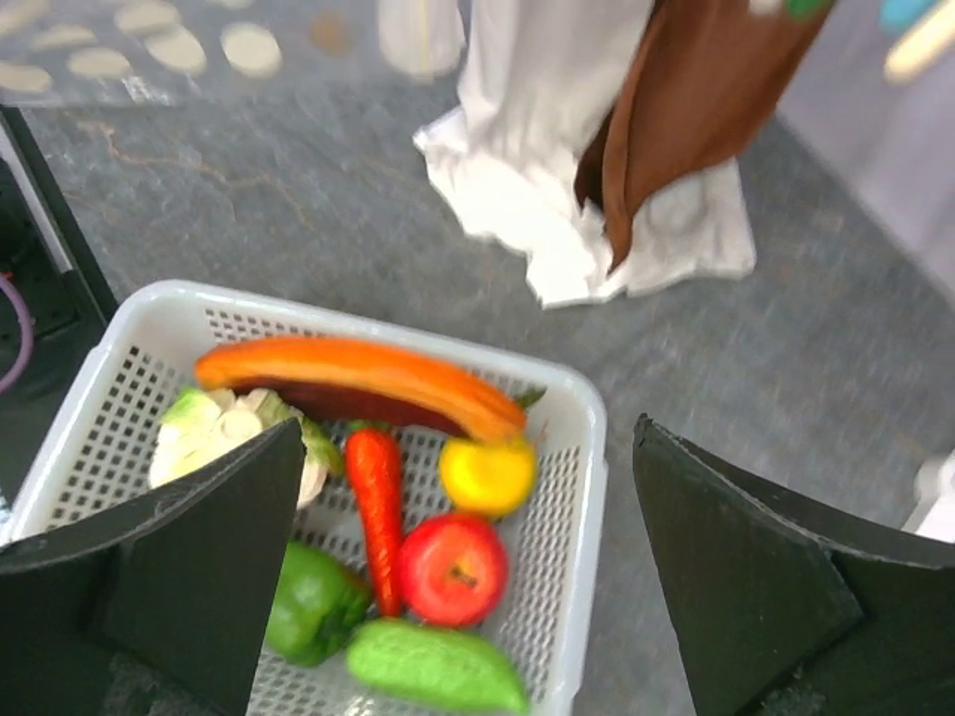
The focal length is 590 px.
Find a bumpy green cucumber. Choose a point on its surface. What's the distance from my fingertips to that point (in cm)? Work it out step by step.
Where the fingertips would meet: pixel (467, 440), depth: about 14.9 cm
Bumpy green cucumber: pixel (449, 670), depth: about 37.0 cm
Ahead = object depth - fingertip depth = 37.0 - 14.9 = 22.1 cm
Right of the fingertips: about -1.4 cm
Down from the fingertips: about 17.8 cm
Straight-line distance = sqrt(ahead^2 + right^2 + down^2) = sqrt(22.1^2 + (-1.4)^2 + 17.8^2) = 28.4 cm
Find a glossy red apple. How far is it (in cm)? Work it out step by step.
Pixel: (452, 555)
Opposite edges: (454, 513), (454, 627)
Apparent size = 627 - 513 = 114 px
Real size: about 7.4 cm
Distance = focal length * real size / apparent size = 590 * 7.4 / 114 = 38.3 cm
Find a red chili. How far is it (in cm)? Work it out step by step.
Pixel: (373, 454)
Opposite edges: (372, 427), (376, 601)
Apparent size = sqrt((376 - 372)^2 + (601 - 427)^2) = 174 px
Real size: about 12.8 cm
Distance = focal length * real size / apparent size = 590 * 12.8 / 174 = 43.4 cm
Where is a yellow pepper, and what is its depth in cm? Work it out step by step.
Pixel: (485, 476)
Opposite edges: (441, 479), (535, 477)
Apparent size = sqrt((535 - 441)^2 + (479 - 477)^2) = 94 px
Real size: about 7.0 cm
Distance = focal length * real size / apparent size = 590 * 7.0 / 94 = 43.9 cm
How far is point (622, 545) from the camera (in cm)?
48.2
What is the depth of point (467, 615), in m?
0.39
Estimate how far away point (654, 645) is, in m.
0.46
